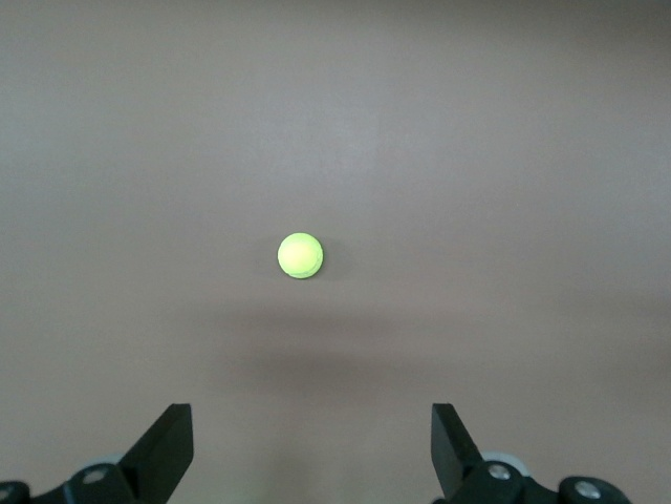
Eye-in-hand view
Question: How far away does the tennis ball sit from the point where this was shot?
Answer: 57.6 centimeters

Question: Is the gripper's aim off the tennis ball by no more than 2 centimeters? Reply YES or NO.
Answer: NO

